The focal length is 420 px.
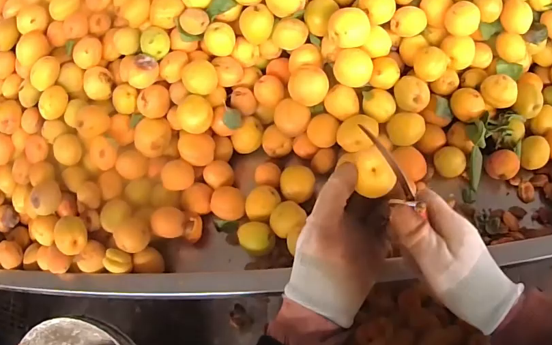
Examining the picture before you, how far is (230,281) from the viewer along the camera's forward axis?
47.7 centimetres

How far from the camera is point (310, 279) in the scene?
1.098 ft

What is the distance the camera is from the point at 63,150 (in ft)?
1.776

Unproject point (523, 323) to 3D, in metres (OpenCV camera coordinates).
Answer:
(0.185, 0.122, 0.269)

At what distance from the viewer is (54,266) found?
1.658 feet

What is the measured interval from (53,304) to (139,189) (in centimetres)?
70.1

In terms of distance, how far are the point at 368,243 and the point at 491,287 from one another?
12.7 cm

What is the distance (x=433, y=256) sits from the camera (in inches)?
11.91

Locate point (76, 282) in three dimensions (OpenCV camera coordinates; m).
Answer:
(-0.271, 0.142, 0.501)

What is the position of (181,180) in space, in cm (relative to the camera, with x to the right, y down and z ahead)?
(-12.5, 1.0, 53.9)

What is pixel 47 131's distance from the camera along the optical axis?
54.5 centimetres

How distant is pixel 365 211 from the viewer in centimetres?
39.9

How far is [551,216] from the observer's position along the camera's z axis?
1.499ft

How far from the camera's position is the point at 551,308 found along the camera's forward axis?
26.9cm
